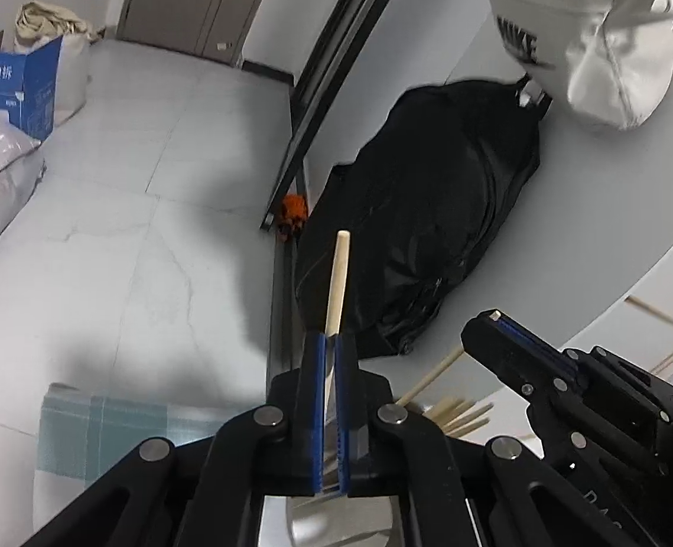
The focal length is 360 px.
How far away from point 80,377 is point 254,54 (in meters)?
2.11

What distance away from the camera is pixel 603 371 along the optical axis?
0.13 metres

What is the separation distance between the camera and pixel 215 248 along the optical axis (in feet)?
3.29

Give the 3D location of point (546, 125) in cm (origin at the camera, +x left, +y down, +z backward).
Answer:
(-27.7, -18.9, -39.0)

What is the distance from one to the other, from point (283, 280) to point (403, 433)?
3.155 feet

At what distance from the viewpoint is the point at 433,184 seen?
0.39m

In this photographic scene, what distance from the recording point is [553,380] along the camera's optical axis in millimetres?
114

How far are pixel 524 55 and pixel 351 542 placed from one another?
455 mm

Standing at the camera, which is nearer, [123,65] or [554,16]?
[554,16]

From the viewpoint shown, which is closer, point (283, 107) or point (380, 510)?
point (380, 510)

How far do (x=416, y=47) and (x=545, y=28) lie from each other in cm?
62.4

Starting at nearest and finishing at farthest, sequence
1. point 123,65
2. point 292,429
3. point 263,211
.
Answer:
point 292,429
point 263,211
point 123,65

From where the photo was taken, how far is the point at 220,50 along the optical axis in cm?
190.1

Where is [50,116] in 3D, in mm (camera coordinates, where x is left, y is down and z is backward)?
(984, -530, -877)

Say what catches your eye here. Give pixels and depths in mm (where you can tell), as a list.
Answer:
- blue box (11, 88)
- black bag (422, 218): 398 mm
- white bag (593, 29): 193 mm
- pale checked cloth (114, 437): 250 mm
- shiny metal cup (345, 543): 190 mm
- chopstick (338, 277)

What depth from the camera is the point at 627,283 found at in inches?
10.90

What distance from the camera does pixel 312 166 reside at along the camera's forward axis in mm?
1317

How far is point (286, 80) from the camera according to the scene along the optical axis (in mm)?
2096
